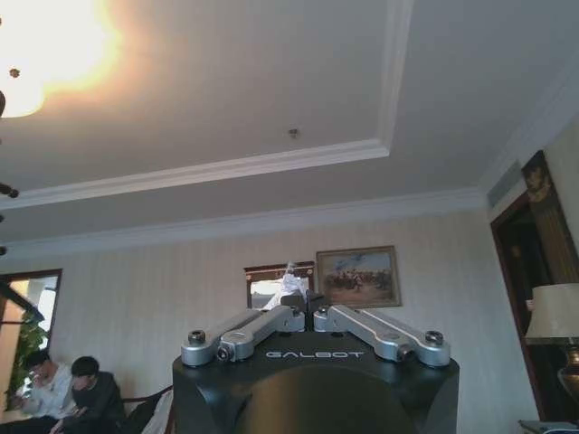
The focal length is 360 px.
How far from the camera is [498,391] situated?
3050mm

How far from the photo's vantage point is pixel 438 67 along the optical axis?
2002 millimetres

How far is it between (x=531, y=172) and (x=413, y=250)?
1305 millimetres

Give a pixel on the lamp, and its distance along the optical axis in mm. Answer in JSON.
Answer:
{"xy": [556, 334], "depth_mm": 1916}

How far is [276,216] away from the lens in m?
3.987

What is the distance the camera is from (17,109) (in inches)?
66.25

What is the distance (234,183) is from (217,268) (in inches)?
44.04

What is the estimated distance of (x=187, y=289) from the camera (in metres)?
3.902

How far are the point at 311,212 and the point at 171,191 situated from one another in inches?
58.98

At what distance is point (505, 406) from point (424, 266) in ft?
4.393

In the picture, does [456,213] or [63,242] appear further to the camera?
[63,242]

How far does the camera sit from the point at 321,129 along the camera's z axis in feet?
8.934

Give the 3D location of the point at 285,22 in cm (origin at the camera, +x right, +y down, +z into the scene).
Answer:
(-0.5, -100.6, 178.9)

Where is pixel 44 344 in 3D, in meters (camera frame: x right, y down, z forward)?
(-2.785, 1.445, 4.042)

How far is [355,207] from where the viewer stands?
3846 millimetres

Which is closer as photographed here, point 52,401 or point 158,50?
point 158,50

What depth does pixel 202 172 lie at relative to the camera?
10.417 feet

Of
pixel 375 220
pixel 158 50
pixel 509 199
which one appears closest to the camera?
pixel 158 50
